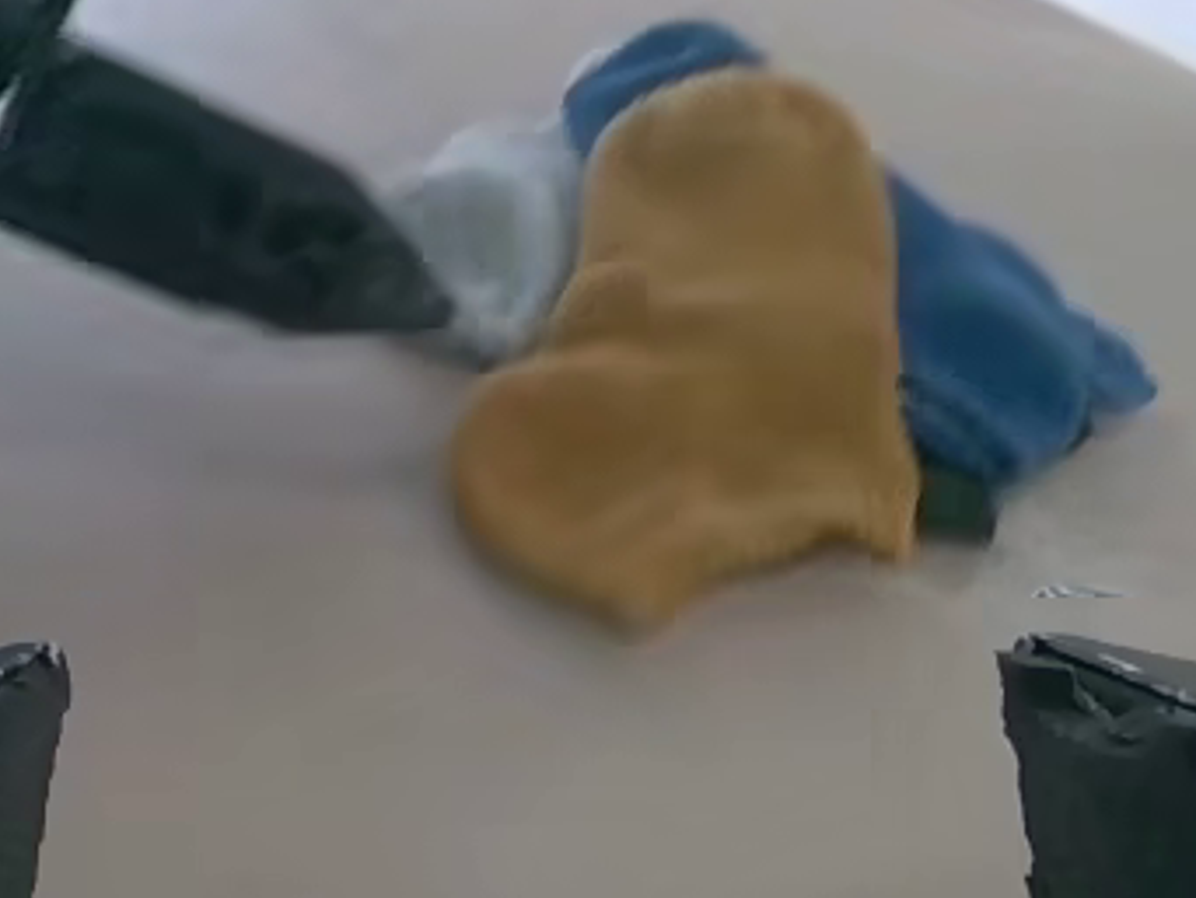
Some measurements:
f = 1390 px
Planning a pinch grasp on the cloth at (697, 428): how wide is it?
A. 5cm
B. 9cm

B

